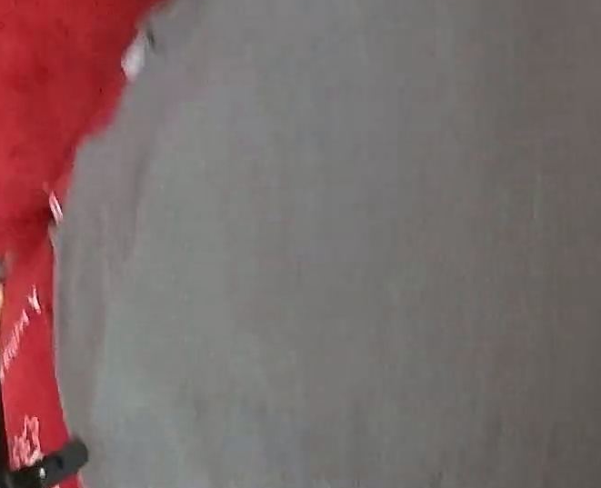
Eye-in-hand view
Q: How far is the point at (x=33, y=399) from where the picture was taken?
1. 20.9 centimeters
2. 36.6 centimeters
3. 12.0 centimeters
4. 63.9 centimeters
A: 4
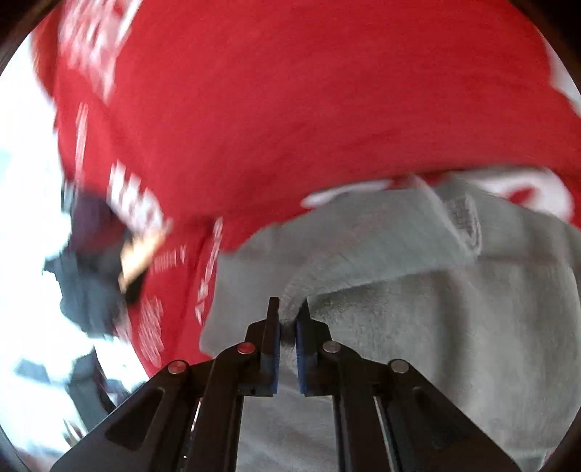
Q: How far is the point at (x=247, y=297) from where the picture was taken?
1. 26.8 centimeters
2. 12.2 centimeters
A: 1
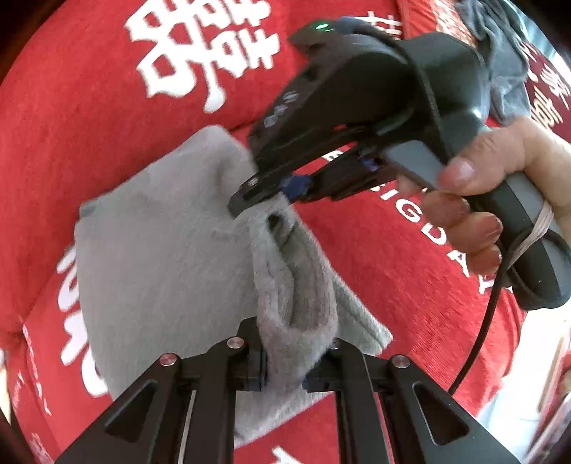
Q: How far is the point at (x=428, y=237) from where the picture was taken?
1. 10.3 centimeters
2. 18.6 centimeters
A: 2
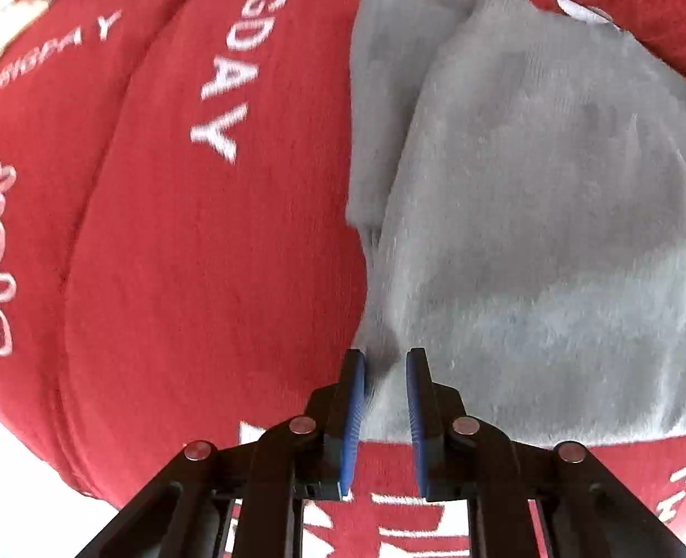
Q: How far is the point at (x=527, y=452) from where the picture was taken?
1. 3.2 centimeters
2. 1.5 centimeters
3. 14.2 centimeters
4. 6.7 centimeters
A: 4
